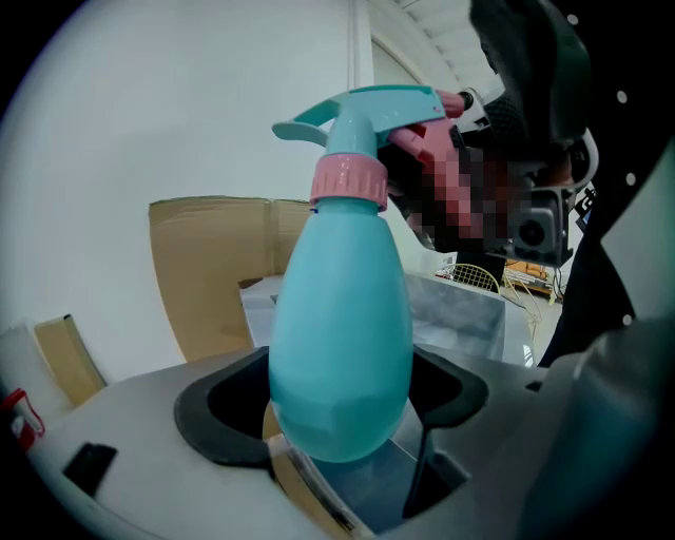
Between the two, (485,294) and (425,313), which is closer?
(485,294)

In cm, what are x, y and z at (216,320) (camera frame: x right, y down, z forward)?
(-34.3, 14.6, 37.4)

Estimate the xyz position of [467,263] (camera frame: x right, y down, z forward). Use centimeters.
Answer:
(100.6, -4.2, 104.7)

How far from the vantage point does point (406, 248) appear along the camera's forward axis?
4.059 feet

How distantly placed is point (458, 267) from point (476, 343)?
3.323 feet

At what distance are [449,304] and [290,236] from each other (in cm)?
50.8

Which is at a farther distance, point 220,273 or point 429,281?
point 429,281

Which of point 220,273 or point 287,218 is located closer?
point 220,273

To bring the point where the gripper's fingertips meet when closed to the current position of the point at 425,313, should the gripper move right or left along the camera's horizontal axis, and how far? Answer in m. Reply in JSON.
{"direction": "right", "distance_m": 0.264}

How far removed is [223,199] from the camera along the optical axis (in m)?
0.330

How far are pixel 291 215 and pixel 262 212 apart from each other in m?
0.086

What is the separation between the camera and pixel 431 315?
0.441m

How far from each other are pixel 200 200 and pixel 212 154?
0.125 meters

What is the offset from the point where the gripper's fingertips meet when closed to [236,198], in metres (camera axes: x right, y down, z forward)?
(-0.269, -0.233, 0.239)

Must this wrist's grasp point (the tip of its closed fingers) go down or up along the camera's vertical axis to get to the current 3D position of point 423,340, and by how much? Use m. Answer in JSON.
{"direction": "down", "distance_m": 0.130}

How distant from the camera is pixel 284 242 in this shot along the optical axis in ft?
1.471

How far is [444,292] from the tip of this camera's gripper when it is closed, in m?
0.430

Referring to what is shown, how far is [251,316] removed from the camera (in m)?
0.231

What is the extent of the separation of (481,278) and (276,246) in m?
1.328

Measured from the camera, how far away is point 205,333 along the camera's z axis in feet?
1.180

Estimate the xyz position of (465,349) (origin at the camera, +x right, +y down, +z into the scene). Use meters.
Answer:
(0.304, 0.195, 0.299)

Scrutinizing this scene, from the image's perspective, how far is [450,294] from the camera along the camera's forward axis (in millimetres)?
402

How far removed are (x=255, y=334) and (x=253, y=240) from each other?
291 mm

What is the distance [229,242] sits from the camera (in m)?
0.361

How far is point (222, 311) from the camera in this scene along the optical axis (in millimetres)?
379
